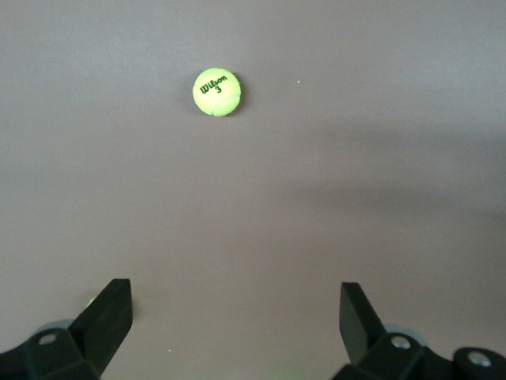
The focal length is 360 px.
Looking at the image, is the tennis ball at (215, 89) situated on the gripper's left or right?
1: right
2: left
2: left
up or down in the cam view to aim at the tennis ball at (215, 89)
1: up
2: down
1: up
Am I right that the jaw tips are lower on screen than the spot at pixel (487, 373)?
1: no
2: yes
1: no
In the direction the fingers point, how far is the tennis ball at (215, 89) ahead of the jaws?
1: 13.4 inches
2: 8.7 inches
1: 13.4 inches
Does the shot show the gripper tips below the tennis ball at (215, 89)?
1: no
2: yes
2: yes
